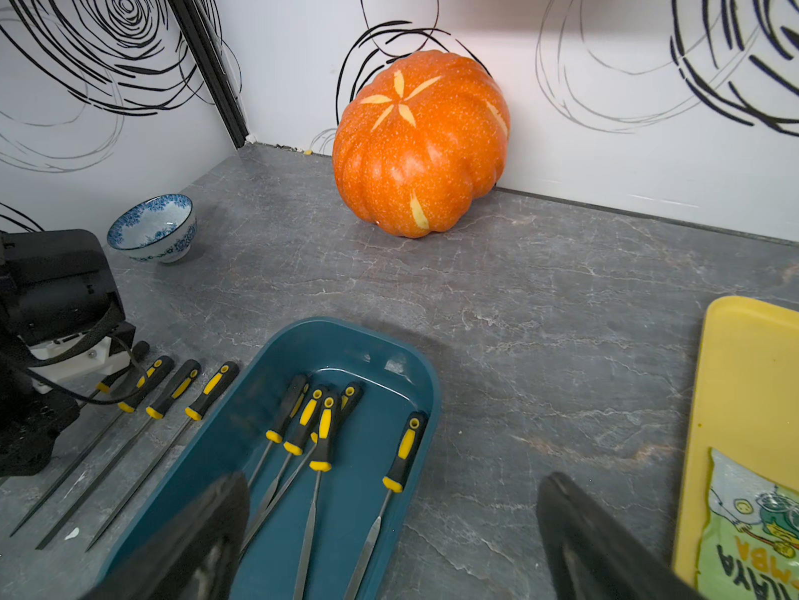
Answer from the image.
The approach-axis offset between the TCP and the yellow tray near (786, 403) is 15 centimeters.
Measured from the fingertips, the green packet near (786, 546) is 30 centimeters away.
The arm's lateral step to align the jaws with the yellow tray near (786, 403) is 32 centimeters right.
